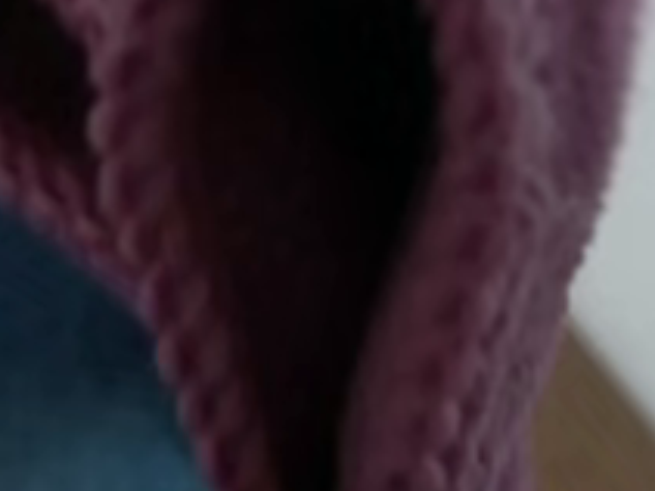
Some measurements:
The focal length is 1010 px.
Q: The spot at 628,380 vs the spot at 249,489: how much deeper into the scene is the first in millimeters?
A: 327
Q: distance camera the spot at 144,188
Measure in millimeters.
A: 70
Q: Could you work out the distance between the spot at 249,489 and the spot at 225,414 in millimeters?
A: 5
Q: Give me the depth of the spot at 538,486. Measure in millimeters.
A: 355
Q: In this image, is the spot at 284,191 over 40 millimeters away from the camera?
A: Yes.
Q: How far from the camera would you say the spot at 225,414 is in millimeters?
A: 71
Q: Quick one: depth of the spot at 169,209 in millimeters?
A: 70
